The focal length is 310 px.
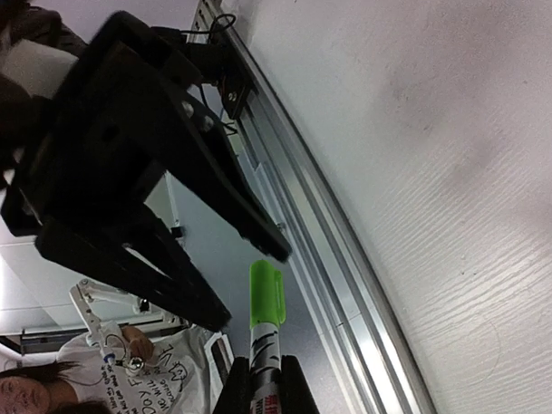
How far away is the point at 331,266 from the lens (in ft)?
0.921

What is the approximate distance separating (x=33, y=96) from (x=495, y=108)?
0.774 ft

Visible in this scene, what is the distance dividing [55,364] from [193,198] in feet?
2.370

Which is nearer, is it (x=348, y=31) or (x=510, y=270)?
(x=510, y=270)

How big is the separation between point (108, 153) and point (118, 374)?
96.6cm

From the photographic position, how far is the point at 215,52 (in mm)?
416

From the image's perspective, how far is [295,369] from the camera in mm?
82

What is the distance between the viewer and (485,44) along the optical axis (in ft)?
0.478

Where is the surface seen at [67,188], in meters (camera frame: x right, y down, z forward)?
(-0.075, -0.007, 0.096)

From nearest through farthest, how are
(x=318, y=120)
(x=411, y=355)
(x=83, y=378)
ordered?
(x=411, y=355), (x=318, y=120), (x=83, y=378)

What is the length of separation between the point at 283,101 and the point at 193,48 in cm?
17.2

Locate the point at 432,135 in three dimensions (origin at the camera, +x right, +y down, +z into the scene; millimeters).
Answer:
(107, -49, 192)

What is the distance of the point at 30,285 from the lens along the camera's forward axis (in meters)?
1.721

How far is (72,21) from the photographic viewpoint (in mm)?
421

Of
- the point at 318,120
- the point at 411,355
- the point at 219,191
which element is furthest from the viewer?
the point at 318,120

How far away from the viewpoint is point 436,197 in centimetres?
19.5

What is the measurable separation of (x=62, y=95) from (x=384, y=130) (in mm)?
213

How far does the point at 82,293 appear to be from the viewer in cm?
78.2

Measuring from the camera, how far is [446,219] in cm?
18.9

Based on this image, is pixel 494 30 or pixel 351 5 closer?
pixel 494 30

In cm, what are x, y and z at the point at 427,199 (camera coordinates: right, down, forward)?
(10.6, -0.5, 20.1)

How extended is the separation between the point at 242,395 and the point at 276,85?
1.145 feet

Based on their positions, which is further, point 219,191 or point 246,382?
point 219,191
